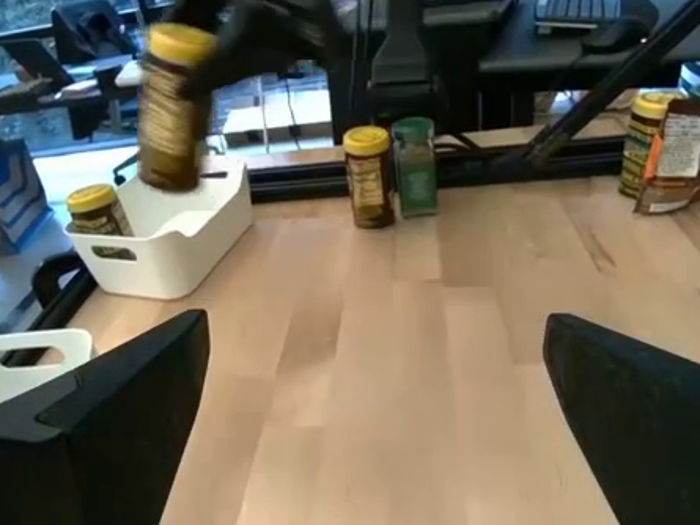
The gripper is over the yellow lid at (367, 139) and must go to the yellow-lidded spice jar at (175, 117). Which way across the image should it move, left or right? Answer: left
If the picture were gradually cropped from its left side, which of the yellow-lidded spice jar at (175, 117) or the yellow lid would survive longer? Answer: the yellow lid
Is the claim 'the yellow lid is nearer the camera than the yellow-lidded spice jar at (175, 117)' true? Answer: no
